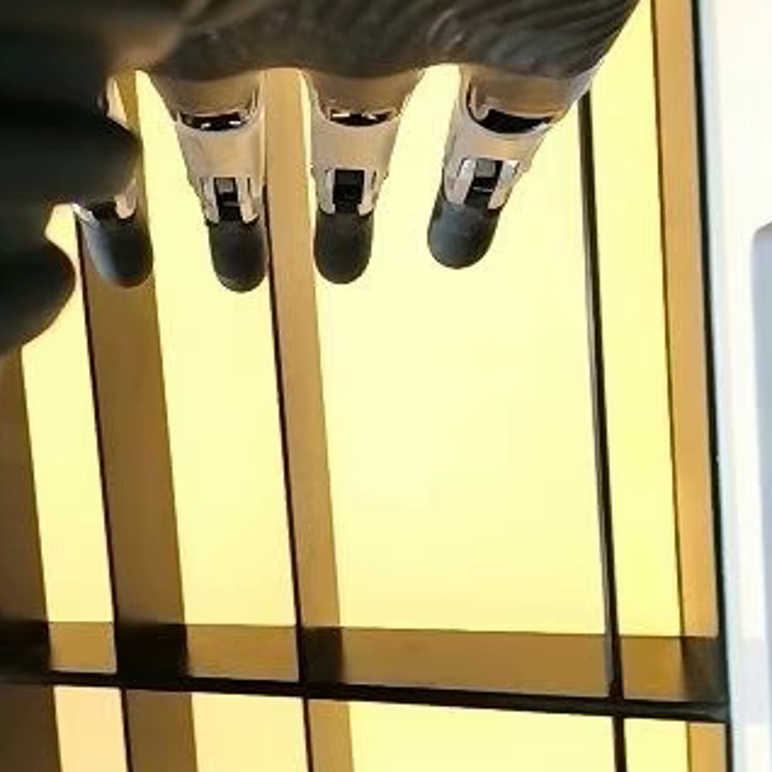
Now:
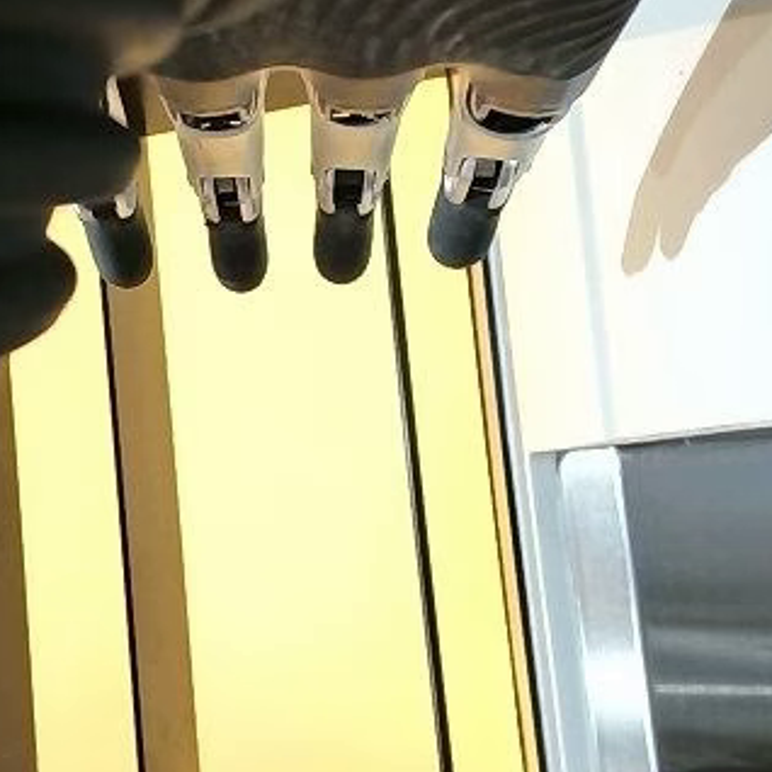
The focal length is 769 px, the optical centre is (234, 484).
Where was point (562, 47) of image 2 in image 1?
on the gripper
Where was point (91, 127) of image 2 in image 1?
on the gripper
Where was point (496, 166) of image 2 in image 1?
on the gripper
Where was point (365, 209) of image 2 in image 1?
on the gripper
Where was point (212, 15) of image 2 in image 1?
on the gripper
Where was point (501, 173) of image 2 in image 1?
on the gripper
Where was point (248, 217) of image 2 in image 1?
on the gripper
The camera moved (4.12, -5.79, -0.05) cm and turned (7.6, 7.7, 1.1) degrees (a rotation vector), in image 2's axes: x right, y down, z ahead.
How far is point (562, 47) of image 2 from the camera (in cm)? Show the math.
Match in image 1: it moves with the camera, so can't triangulate
Depth ≈ 8.8 cm
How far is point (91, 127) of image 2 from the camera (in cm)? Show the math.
Match in image 1: it moves with the camera, so can't triangulate
Depth ≈ 6.4 cm
